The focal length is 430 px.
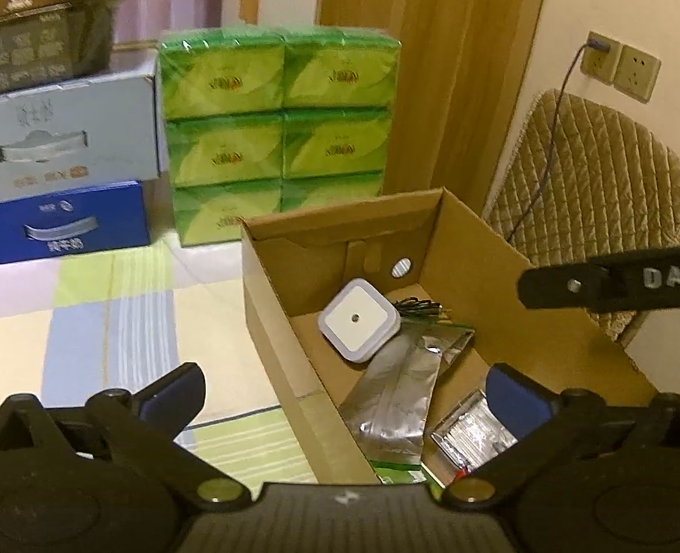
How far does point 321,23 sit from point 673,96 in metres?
0.617

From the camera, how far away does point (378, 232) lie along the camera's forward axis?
412 millimetres

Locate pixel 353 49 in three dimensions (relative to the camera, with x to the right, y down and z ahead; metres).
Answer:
(0.014, -0.245, 0.421)

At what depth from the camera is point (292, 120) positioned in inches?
17.71

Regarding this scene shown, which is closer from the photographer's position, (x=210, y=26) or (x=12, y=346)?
(x=12, y=346)

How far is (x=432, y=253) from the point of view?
1.533 ft

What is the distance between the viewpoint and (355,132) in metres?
0.483

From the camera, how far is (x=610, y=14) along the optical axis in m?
0.583

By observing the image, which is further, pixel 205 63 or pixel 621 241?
pixel 621 241

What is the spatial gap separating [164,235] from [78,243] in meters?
0.116

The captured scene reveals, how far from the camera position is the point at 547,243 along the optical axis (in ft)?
2.599

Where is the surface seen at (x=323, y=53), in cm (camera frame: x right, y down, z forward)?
(-1.9, -23.7, 41.4)

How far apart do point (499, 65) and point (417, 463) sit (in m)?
0.810

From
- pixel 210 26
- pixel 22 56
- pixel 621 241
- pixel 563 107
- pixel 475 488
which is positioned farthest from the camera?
pixel 210 26

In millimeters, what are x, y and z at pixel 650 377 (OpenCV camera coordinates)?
(620, 209, 682)

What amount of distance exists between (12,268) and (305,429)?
1.414 ft

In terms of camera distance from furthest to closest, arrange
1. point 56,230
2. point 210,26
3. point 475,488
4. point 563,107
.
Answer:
point 210,26, point 563,107, point 56,230, point 475,488

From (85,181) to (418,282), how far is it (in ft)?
1.338

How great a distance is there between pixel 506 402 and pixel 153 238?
497mm

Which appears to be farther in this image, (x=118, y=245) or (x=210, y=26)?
(x=210, y=26)

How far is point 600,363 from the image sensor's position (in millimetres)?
288

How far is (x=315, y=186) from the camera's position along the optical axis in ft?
1.686

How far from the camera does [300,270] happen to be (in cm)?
40.1
